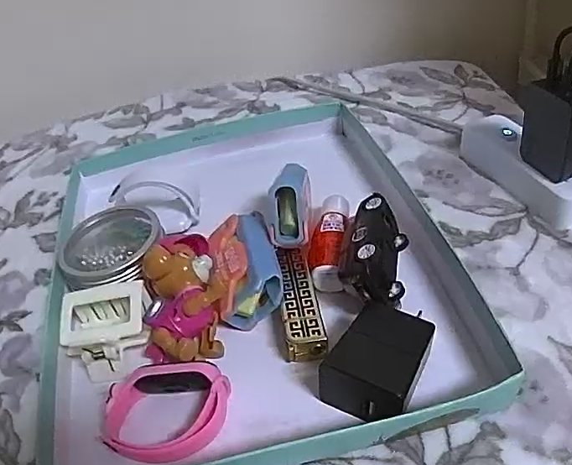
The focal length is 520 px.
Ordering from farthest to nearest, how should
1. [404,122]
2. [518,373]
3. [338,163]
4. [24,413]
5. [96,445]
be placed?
[404,122] → [338,163] → [24,413] → [96,445] → [518,373]

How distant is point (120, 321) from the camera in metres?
0.268

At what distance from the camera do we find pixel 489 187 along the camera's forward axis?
0.379m

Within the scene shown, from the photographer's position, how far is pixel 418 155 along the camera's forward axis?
417mm

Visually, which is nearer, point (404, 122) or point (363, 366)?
point (363, 366)

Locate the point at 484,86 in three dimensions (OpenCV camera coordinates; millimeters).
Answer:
(214, -172, 530)

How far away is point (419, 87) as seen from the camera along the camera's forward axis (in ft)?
1.728

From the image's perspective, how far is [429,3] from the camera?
1.845 feet

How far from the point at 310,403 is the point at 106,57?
473 millimetres

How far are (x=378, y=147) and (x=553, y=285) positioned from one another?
0.154 meters

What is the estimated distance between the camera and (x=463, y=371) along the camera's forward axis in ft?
0.823

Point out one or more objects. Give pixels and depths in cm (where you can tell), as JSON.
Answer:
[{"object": "pink watch band", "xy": [168, 412]}, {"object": "teal tray", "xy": [290, 455], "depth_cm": 20.8}]

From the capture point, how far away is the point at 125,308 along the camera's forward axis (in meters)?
0.273

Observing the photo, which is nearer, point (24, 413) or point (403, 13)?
point (24, 413)

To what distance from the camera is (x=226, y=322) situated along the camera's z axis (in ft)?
0.949

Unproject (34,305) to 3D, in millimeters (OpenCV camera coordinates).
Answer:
(-175, 43, 330)

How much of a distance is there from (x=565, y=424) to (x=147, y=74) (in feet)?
1.751

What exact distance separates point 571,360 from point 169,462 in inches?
8.78
